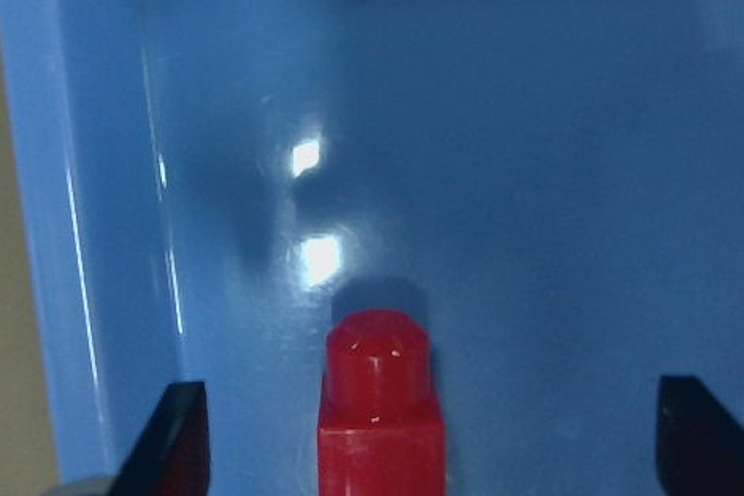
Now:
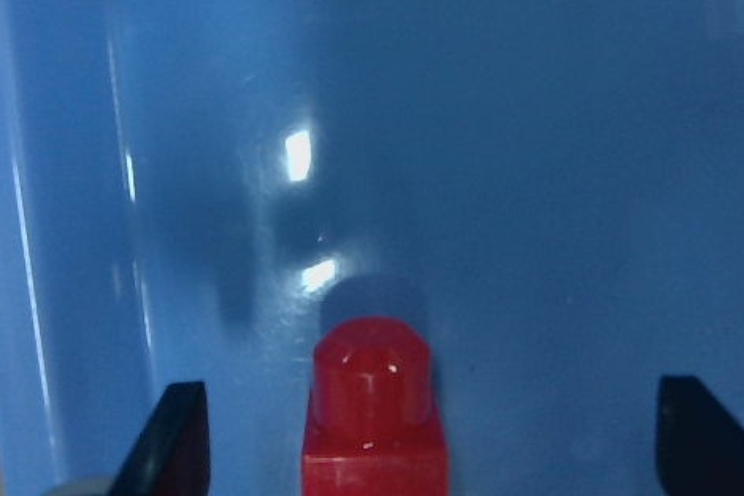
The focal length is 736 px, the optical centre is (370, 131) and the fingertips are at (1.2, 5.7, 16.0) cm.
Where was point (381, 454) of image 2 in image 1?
[386, 426]
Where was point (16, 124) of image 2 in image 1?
[69, 140]
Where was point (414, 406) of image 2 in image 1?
[415, 385]
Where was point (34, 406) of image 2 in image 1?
[85, 386]
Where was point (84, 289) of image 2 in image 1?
[127, 284]
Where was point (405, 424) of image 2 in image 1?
[407, 401]
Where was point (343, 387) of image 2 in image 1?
[352, 369]
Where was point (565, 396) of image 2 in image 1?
[551, 380]
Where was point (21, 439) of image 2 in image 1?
[74, 416]
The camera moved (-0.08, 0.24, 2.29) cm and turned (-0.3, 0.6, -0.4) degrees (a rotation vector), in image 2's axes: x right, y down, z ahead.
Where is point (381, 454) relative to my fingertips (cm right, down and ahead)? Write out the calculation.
In image 1: (386, 426)
Lens distortion: small
Corrected for the turn = (386, 426) rotated by (0.3, -0.6, 0.4) degrees = (376, 422)
Disparity in y = 422 - 454 = -32 px
Pixels from centre = 422 - 131 = 291 px
Depth = (focal length × move down - pixels from centre × move ahead) / disparity = (736 × 0.24 - 291 × 2.29) / (-32) = (176.64 - 666.39) / (-32) = -489.75 / (-32) = 15.3 cm
Right of the camera = (x - centre x) × depth / focal length = (381 - 370) × 15.3 / 736 = 0.2 cm
Down from the camera = (y - centre y) × depth / focal length = (454 - 131) × 15.3 / 736 = 6.7 cm
From the fingertips = (right, down, depth) - fingertips = (0.2, 6.7, 15.3) - (1.2, 5.7, 16.0) = (-1.0, 1.0, -0.7) cm
If I closed now, would that point be between the fingertips? yes
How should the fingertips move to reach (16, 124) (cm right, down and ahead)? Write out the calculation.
In image 1: (69, 140)
Lens distortion: small
Corrected for the turn = (69, 140) rotated by (0.3, -0.6, 0.4) degrees = (60, 134)
Disparity in x = 60 - 16 = 44 px
Pixels from centre = 60 - 370 = -310 px
Depth = (focal length × move right - pixels from centre × move ahead) / disparity = (736 × (-0.08) - (-310) × 2.29) / 44 = (-58.88 - (-709.9)) / 44 = 651.02 / 44 = 14.8 cm
Right of the camera = (x - centre x) × depth / focal length = (16 - 370) × 14.8 / 736 = -7.1 cm
Down from the camera = (y - centre y) × depth / focal length = (124 - 131) × 14.8 / 736 = -0.1 cm
From the fingertips = (right, down, depth) - fingertips = (-7.1, -0.1, 14.8) - (1.2, 5.7, 16.0) = (-8.3, -5.8, -1.2) cm
If I closed now, would that point be between the fingertips? no
